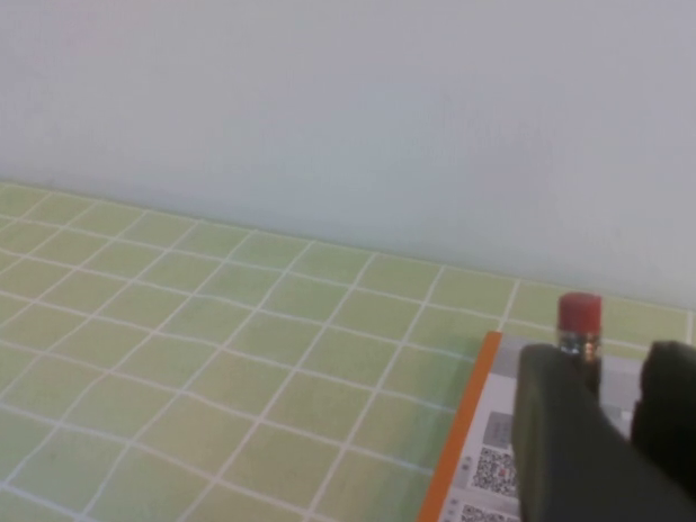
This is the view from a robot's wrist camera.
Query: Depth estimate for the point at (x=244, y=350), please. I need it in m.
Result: 0.38 meters
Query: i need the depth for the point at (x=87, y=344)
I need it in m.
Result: 0.40 meters
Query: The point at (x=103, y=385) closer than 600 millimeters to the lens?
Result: Yes
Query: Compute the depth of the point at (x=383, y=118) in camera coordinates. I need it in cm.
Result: 42 centimeters
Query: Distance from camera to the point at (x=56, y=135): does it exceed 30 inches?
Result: No
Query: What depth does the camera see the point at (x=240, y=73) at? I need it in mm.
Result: 440 millimeters
